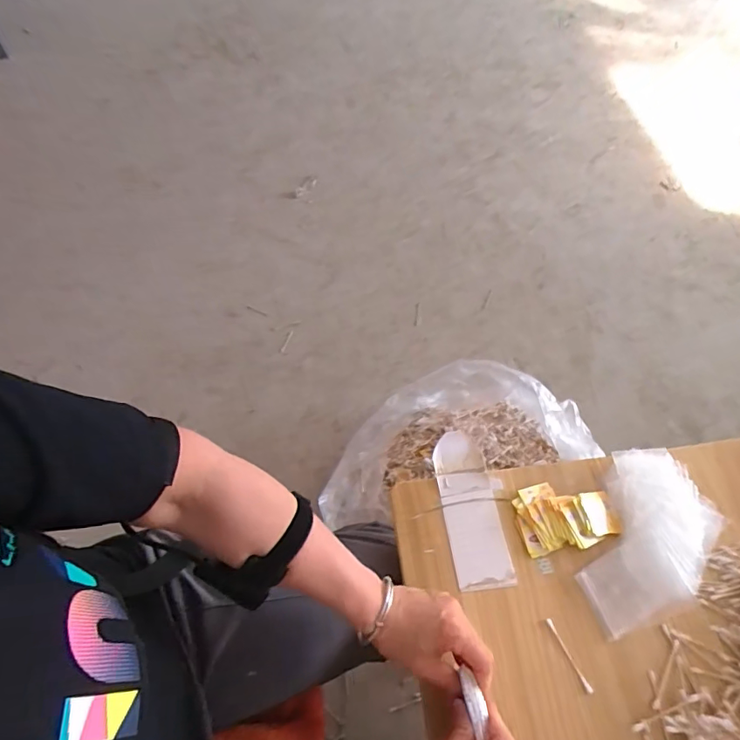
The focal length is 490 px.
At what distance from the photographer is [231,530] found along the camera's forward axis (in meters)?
0.371

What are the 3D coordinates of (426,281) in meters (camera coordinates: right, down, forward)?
(0.158, -0.249, 1.366)

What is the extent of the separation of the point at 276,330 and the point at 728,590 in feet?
3.481

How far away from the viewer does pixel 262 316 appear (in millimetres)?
1335

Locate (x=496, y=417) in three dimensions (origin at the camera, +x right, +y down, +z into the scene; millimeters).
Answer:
(261, 98, 998)

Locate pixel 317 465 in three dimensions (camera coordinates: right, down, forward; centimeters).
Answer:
(-12.0, 21.7, 110.0)

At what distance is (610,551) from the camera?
0.504 meters

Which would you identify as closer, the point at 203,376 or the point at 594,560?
the point at 594,560

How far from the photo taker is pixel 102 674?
0.243 meters

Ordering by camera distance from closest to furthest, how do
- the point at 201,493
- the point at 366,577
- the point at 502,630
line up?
the point at 201,493, the point at 366,577, the point at 502,630

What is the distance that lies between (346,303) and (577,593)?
105.9 cm

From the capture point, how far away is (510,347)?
1244 millimetres

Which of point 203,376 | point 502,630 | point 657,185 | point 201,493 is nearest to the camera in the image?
point 201,493

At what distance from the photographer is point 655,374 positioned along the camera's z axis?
119.2 centimetres

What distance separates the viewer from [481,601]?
1.623ft

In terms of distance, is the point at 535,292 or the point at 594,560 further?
the point at 535,292

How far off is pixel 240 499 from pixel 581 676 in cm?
36.5

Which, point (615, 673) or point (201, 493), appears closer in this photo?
point (201, 493)

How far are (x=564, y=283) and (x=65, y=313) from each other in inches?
59.11

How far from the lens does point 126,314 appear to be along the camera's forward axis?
1482 mm

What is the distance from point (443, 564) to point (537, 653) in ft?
0.385

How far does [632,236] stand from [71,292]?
1749 mm

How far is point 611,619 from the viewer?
1.574 ft
